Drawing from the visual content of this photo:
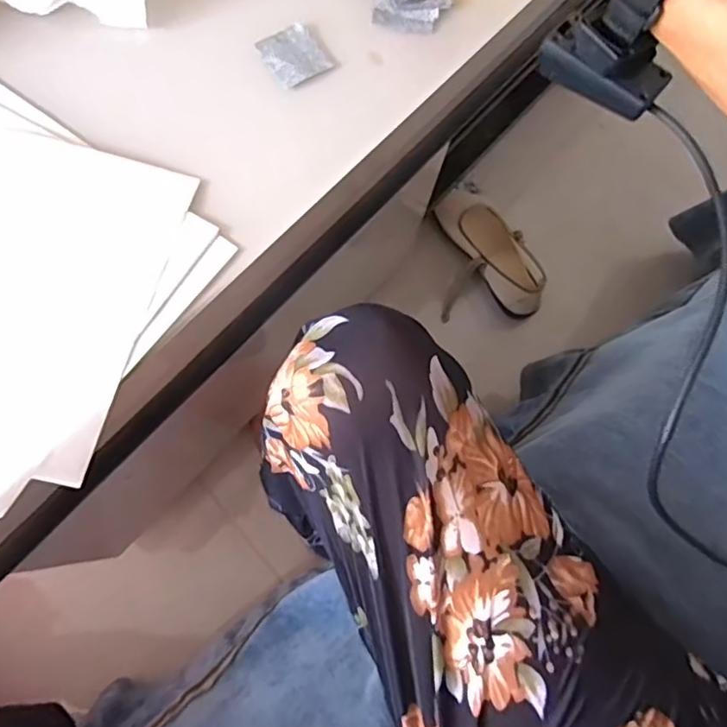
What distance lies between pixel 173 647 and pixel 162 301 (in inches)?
26.46

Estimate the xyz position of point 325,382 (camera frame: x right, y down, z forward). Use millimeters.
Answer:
(-19, 9, 298)

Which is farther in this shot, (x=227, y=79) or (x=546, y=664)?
(x=227, y=79)

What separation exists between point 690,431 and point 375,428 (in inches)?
9.55

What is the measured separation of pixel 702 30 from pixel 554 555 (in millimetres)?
268

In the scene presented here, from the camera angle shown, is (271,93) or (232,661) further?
(232,661)

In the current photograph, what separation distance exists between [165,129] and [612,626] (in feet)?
1.266

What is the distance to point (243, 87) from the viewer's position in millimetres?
372

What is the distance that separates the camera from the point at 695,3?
27.3 centimetres

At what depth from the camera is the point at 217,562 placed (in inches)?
35.14

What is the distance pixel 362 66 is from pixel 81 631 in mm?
750

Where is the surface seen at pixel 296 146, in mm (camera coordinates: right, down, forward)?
(-43, -138, 361)

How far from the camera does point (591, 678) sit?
11.96 inches

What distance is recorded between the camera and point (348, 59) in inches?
15.13

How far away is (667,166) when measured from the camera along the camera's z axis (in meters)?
0.783

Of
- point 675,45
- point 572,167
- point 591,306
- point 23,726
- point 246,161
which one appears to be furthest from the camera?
point 591,306

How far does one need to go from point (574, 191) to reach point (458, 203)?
23.4cm

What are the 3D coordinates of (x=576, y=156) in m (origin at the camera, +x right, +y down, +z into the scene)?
(0.321, -0.314, 0.881)

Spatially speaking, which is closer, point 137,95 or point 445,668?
point 445,668

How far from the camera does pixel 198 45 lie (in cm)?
37.8

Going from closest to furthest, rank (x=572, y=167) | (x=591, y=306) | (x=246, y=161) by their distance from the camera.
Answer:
(x=246, y=161), (x=572, y=167), (x=591, y=306)

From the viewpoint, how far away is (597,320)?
3.328ft

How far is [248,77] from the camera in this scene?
373 mm
